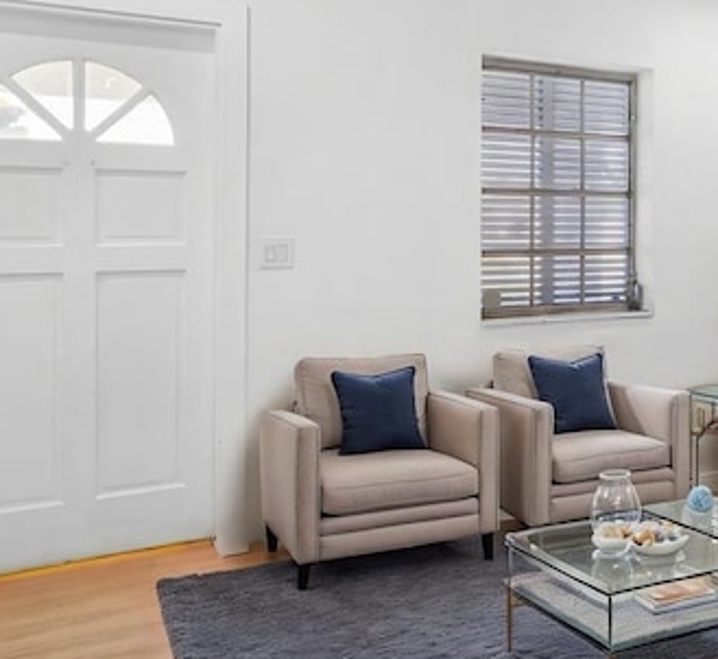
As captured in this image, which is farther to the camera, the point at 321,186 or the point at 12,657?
the point at 321,186

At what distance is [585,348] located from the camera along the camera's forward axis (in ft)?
14.0

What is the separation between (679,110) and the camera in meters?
4.62

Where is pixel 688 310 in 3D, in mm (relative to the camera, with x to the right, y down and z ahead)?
(1855, -107, 4739)

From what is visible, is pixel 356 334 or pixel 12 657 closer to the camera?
pixel 12 657

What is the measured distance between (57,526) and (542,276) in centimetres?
260

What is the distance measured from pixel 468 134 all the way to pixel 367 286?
0.92 metres

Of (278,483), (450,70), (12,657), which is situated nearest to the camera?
(12,657)

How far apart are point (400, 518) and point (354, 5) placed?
89.5 inches

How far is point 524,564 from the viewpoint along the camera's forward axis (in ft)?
11.7

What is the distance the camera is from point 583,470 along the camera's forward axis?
370 cm

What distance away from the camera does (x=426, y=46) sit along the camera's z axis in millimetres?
4022

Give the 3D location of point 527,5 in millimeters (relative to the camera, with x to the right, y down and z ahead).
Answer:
(859, -1656, 4217)

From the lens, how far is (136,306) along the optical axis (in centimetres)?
370

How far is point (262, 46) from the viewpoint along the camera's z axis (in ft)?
12.1

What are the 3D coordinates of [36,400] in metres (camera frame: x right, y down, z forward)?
(-1.29, 0.27, 3.58)

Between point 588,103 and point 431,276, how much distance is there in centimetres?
142

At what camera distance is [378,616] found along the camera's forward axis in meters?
3.08

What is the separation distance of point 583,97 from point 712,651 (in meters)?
2.92

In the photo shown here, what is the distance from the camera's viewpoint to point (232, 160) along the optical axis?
365cm

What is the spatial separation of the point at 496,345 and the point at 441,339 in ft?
1.03

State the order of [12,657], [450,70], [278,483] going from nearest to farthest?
[12,657]
[278,483]
[450,70]
